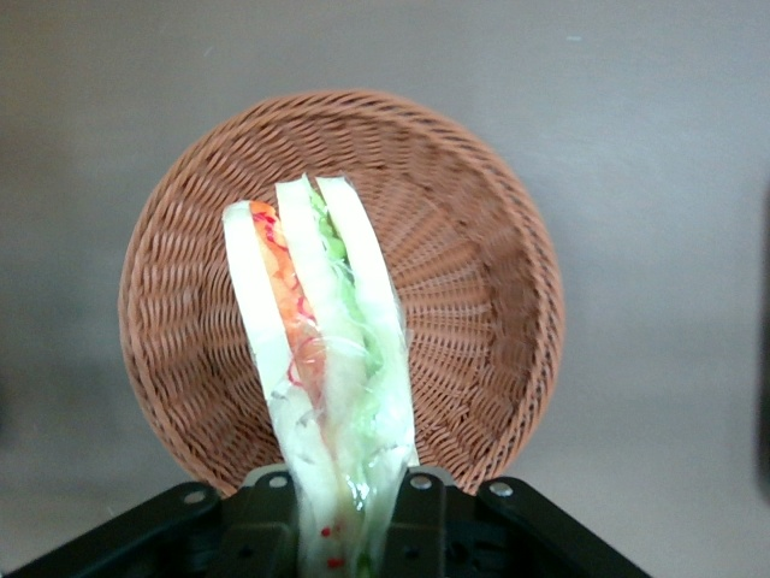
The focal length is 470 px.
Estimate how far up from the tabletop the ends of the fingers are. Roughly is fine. I'd estimate 19 centimetres.
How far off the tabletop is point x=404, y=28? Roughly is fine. It's 0 centimetres up.
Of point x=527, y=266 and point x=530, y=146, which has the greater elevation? Point x=527, y=266 is higher.
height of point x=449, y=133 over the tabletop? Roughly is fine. It's 6 centimetres up.
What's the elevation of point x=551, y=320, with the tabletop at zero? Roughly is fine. Its height is 6 centimetres.
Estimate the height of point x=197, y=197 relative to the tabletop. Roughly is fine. It's 4 centimetres up.
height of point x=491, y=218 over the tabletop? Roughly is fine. Its height is 4 centimetres.
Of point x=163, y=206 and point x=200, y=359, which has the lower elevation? It's point x=200, y=359.
